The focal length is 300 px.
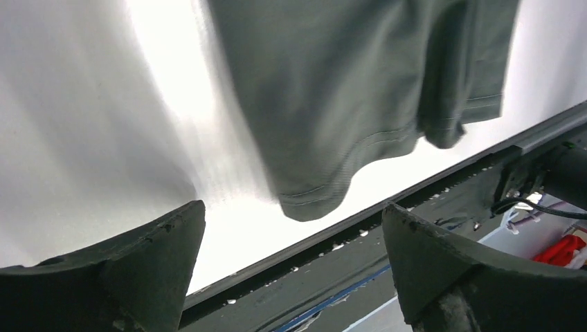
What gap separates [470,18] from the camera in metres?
0.170

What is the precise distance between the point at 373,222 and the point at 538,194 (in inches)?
11.05

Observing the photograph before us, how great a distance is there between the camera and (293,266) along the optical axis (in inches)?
8.62

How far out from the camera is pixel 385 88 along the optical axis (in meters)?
0.182

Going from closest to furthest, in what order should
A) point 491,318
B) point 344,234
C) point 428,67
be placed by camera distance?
point 491,318 < point 428,67 < point 344,234

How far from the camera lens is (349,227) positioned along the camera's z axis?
0.764 feet

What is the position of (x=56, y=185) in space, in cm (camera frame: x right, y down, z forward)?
(-9.7, 0.6, 11.9)

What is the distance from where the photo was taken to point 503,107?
0.877 ft

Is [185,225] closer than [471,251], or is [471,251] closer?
[471,251]

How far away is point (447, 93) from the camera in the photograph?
7.30 inches

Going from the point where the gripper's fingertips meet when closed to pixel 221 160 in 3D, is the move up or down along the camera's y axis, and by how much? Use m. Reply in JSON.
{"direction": "up", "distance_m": 0.023}

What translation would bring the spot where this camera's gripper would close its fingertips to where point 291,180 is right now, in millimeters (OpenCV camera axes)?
(0, -12, 20)

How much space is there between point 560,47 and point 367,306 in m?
0.304

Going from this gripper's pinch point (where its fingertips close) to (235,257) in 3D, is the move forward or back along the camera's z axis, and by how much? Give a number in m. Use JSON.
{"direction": "forward", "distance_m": 0.038}

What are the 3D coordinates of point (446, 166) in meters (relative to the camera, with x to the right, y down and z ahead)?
(0.135, -0.003, 0.263)

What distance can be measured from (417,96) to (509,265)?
0.138 metres

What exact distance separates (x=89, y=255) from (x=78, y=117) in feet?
0.201

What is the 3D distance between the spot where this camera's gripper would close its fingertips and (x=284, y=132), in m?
0.039

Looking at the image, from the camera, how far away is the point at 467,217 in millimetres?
326

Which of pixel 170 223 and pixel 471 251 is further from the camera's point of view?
pixel 170 223

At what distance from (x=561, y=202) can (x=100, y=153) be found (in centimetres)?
56.1

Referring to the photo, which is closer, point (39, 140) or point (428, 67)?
point (39, 140)

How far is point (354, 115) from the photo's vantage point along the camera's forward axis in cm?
18.0

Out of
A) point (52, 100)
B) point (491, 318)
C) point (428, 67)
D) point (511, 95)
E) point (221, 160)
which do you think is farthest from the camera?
point (511, 95)

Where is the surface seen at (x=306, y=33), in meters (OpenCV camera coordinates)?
(0.006, -0.065, 0.142)

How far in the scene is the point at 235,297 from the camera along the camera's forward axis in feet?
0.664

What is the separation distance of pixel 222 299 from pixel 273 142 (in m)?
0.115
